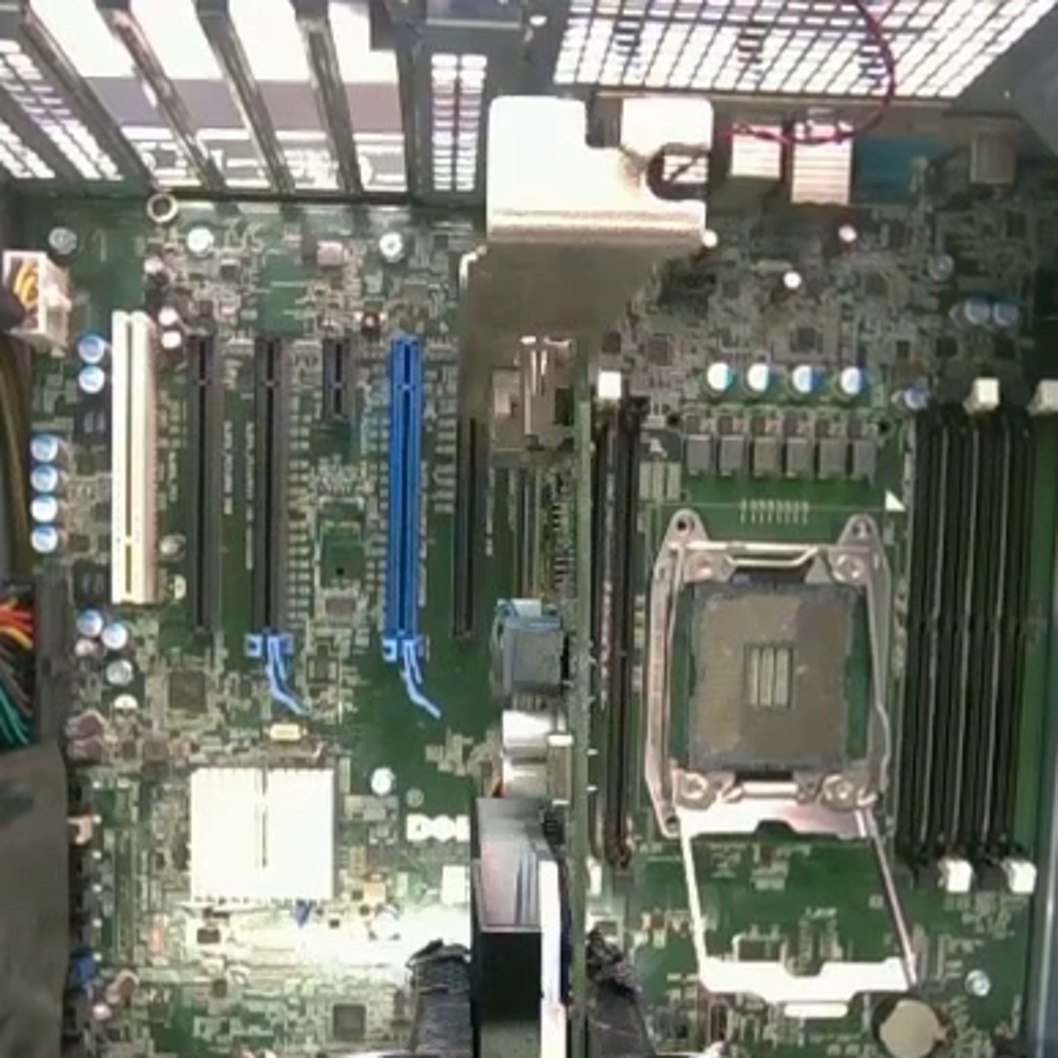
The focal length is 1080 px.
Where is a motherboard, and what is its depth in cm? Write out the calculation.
Position in the image: (334, 632)
Edge pixels: (76, 653), (1043, 620)
Apparent size = √((1043 - 76)² + (653 - 620)²) = 968 px
Physical size ≈ 30.3 cm
Depth = focal length × physical size / apparent size = 1080 × 30.3 / 968 = 33.8 cm
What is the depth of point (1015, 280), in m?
0.333
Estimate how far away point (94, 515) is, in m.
0.329
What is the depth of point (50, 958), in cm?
30.4
